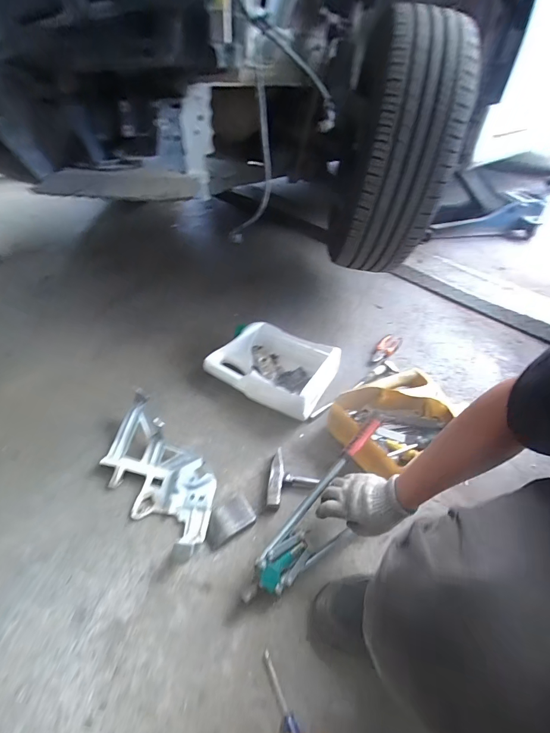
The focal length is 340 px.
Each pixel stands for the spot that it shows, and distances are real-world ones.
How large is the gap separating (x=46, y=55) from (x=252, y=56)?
1.313 feet

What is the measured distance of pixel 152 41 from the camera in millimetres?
575

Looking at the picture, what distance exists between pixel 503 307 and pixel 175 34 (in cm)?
121.9

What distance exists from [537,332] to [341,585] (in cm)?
105.3

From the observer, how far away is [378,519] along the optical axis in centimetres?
55.3

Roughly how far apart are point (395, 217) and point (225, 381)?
59.1cm

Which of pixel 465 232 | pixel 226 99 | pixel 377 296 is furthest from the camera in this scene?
pixel 465 232

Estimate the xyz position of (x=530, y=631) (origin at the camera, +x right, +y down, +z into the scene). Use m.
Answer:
(0.123, 0.128, 0.166)

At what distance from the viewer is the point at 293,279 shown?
142.1 centimetres

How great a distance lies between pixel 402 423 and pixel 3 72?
3.605 feet

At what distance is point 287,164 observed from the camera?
3.812 feet

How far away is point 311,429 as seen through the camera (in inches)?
31.78

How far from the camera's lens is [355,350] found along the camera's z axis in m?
1.035

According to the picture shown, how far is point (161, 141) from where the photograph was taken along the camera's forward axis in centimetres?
78.3

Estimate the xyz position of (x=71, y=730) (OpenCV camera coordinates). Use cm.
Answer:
(-26.4, 47.2, 44.6)

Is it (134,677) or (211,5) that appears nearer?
(134,677)

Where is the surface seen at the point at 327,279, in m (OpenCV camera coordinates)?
(0.213, -0.351, 1.390)

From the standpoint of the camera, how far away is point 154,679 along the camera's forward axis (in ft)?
1.592

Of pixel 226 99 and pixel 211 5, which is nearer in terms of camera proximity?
pixel 211 5

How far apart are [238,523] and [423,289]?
3.488 ft

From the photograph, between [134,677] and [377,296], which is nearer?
[134,677]

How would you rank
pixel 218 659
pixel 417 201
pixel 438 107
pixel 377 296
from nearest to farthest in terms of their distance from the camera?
pixel 218 659, pixel 438 107, pixel 417 201, pixel 377 296

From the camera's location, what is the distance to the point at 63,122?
72.3 cm
